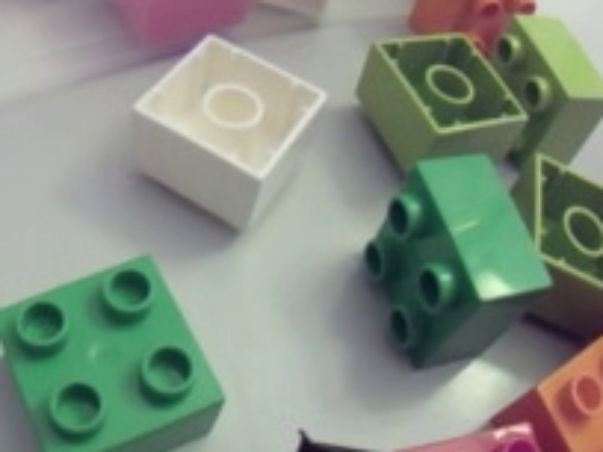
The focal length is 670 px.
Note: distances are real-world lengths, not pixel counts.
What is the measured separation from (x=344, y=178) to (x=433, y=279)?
46 millimetres

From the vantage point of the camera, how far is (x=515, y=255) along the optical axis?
0.126 metres

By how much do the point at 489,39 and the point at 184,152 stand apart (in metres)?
0.116

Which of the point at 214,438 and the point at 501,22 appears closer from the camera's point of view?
the point at 214,438

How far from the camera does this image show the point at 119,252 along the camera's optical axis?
0.462 feet

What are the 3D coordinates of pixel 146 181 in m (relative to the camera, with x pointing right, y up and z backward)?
(-0.036, 0.011, -0.153)

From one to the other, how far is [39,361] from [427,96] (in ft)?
0.368

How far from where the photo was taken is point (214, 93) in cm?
14.5

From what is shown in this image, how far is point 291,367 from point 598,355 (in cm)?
6.8

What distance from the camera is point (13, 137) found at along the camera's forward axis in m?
0.152

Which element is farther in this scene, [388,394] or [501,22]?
[501,22]

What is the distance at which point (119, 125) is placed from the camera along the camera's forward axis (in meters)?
0.161

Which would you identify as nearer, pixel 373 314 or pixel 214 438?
pixel 214 438

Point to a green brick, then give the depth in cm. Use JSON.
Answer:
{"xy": [110, 364], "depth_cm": 10.7}

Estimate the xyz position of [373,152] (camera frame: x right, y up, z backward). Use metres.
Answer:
(0.019, 0.019, -0.175)

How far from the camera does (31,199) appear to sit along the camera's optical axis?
5.63 inches

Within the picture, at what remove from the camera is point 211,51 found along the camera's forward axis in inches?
5.96

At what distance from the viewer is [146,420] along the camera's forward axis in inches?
4.08
